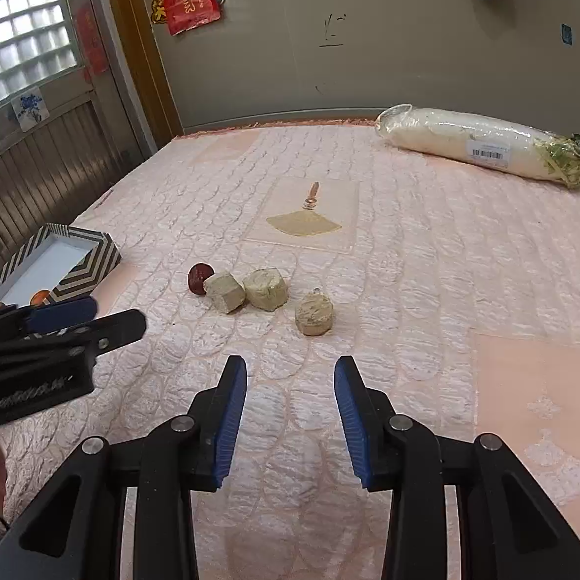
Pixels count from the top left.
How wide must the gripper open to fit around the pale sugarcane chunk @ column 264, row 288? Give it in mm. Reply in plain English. A grasp on the pale sugarcane chunk @ column 264, row 288 requires a jaw opening of about 30 mm.
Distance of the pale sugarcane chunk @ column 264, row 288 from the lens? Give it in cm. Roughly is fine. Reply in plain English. The camera sees the pale sugarcane chunk @ column 264, row 288 at a depth of 21 cm.
